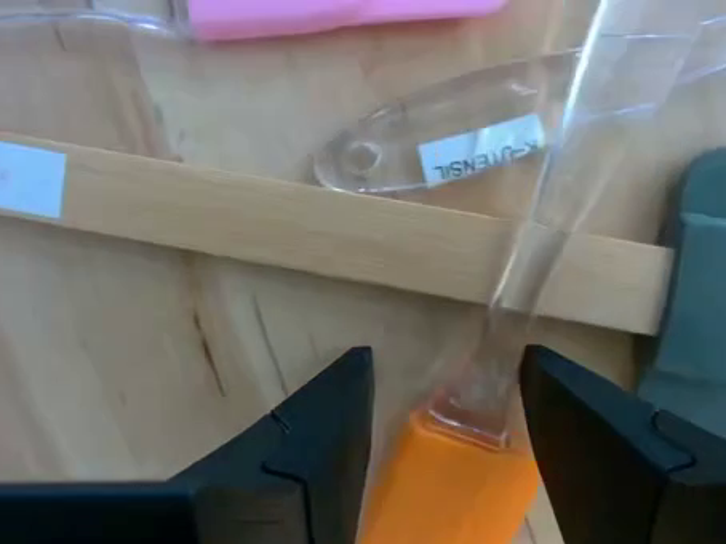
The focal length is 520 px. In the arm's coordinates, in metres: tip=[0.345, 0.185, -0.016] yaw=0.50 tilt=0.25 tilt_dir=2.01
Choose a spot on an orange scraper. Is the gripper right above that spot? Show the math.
Orange scraper: at (450, 500)
Going straight down, the gripper lands at: (457, 374)
Offset right in the image ≈ -0.002 m
Offset up in the image ≈ -0.021 m
Image right, in the arm's axes = (cos(yaw), sin(yaw)) = (cos(0.50), sin(0.50)) = (0.878, 0.479)
Image up, in the arm's axes = (-sin(yaw), cos(yaw)) = (-0.479, 0.878)
Move = offset right · image right + offset up · image up = -0.002 · (0.878, 0.479) + (-0.021) · (-0.479, 0.878) = (0.008, -0.019) m
Goal = tip + move = (0.345, 0.185) + (0.008, -0.019) = (0.353, 0.166) m
Distance to move = √(0.008² + (-0.019)²) = 0.021 m
Lined up (within 0.02 m)? 0.021 ≥ 0.02, so no
